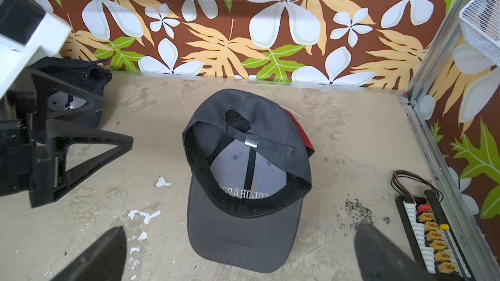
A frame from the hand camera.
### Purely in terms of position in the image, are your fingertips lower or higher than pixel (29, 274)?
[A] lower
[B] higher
B

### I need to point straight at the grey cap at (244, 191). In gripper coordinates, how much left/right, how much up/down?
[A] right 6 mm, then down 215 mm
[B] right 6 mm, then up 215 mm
A

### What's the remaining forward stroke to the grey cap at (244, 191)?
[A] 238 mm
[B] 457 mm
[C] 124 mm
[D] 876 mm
A

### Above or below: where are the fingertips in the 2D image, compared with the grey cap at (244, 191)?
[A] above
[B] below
B

